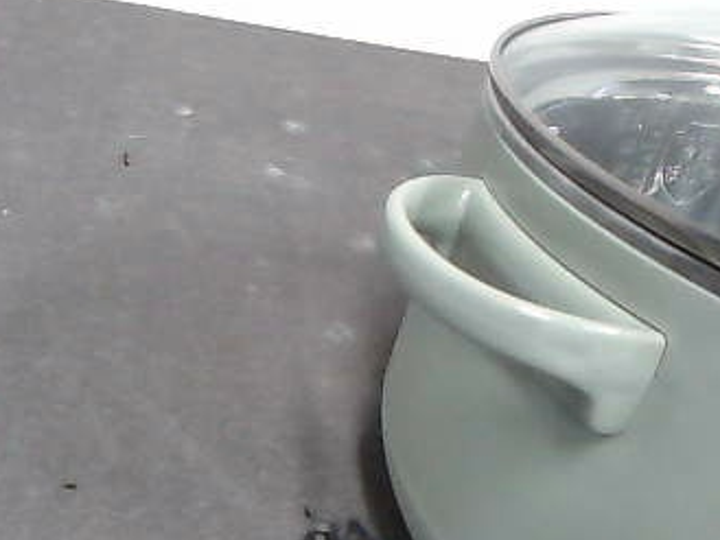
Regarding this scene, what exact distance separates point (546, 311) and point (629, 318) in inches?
0.68

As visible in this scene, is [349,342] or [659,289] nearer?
[659,289]

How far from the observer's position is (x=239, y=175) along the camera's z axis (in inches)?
20.54

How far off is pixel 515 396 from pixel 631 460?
3.5 cm

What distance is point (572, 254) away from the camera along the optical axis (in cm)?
21.8

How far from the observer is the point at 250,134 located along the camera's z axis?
22.67 inches

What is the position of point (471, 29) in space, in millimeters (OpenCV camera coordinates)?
(88, -189, 807)

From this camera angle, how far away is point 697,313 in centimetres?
19.3

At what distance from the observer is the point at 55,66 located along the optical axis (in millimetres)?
606

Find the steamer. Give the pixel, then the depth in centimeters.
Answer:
(716, 503), 19.8 centimeters

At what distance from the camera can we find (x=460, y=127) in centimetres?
65.1

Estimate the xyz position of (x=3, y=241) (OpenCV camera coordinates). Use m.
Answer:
(-0.150, -0.012, 0.418)

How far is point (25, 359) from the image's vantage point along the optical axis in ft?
1.153

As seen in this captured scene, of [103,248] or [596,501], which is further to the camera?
[103,248]

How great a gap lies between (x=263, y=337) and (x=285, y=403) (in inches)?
1.63

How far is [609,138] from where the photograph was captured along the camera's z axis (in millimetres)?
334

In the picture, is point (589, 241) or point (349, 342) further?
point (349, 342)

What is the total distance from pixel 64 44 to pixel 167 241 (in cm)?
25.4
